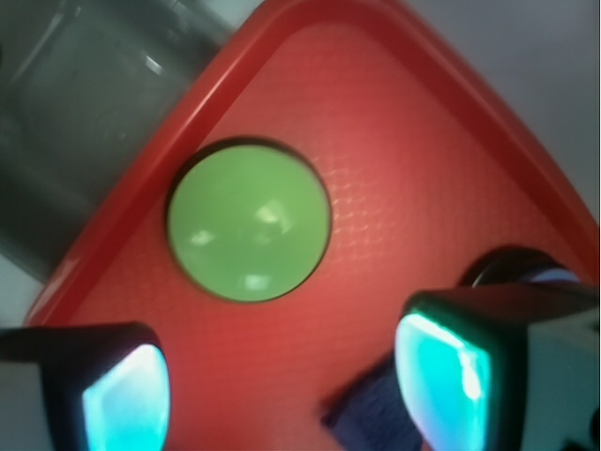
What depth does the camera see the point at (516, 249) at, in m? About 0.189 m
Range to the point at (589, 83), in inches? About 7.6 in
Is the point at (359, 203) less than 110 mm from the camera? No
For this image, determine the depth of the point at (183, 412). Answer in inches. About 7.0 in
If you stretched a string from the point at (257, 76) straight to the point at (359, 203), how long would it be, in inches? About 3.5 in
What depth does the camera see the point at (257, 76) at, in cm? About 16.1 cm
